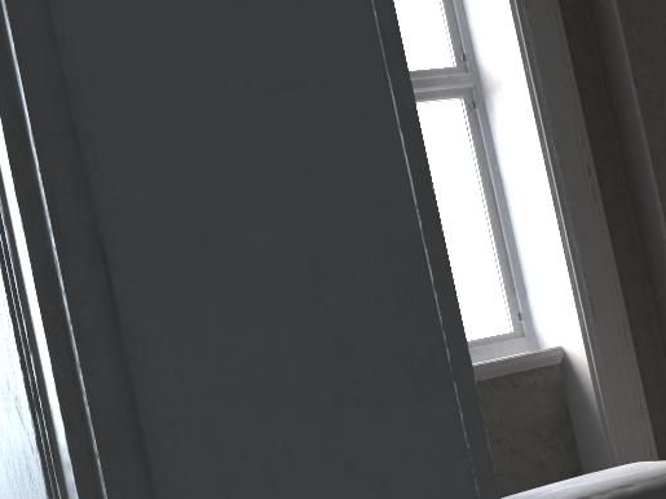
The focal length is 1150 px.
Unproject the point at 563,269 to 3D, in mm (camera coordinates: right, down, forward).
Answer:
(929, 80, 4586)

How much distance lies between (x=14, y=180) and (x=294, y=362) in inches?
6.8

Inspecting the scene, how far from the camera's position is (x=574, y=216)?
458 cm

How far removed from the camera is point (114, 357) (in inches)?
22.7

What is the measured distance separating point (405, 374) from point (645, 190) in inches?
165

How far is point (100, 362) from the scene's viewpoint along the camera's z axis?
22.6 inches

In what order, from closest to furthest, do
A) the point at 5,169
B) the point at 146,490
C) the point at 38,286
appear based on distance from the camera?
the point at 146,490 → the point at 38,286 → the point at 5,169

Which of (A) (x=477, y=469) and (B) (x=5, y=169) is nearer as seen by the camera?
(A) (x=477, y=469)

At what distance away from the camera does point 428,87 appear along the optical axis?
492 cm

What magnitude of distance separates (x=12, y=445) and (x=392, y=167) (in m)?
0.80

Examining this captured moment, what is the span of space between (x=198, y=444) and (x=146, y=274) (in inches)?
3.4

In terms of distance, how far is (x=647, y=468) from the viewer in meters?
3.47

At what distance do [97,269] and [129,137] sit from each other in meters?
0.07

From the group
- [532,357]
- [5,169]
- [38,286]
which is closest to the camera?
[38,286]

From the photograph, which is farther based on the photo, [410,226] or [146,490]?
[410,226]

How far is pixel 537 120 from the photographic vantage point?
4.63 metres

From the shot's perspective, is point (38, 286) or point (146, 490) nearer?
point (146, 490)

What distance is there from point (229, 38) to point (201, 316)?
15cm

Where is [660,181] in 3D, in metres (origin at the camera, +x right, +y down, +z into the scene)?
(1.31, -0.27, 4.54)

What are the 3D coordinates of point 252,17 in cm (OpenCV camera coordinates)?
(-4, -12, 62)

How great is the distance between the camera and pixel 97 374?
57cm

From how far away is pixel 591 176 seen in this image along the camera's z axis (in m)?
4.64

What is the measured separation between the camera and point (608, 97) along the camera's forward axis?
4.75 m
